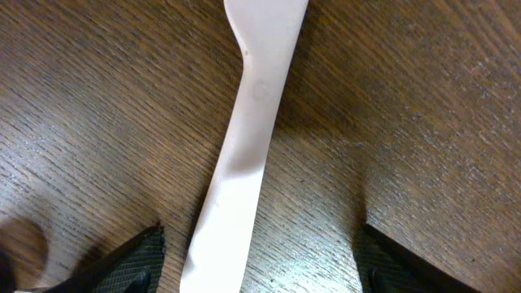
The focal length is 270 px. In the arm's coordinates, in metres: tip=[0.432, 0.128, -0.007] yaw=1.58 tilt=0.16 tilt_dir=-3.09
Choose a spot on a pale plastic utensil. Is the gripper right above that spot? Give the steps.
Pale plastic utensil: at (264, 19)
Spot straight below the gripper: (259, 237)
Error right in the picture ≈ 0.002 m
Error up in the picture ≈ 0.073 m
Picture right, in the arm's axes = (cos(yaw), sin(yaw)) = (cos(1.58), sin(1.58)) = (-0.009, 1.000)
Picture up, in the arm's axes = (-sin(yaw), cos(yaw)) = (-1.000, -0.009)
Move = error right × picture right + error up × picture up = 0.002 × (-0.009, 1.000) + 0.073 × (-1.000, -0.009) = (-0.073, 0.001) m
Goal = tip + move = (0.432, 0.128) + (-0.073, 0.001) = (0.359, 0.129) m
Length of the move = √((-0.073)² + 0.001²) = 0.073 m
Lined up (within 0.02 m)? 0.073 ≥ 0.02, so no
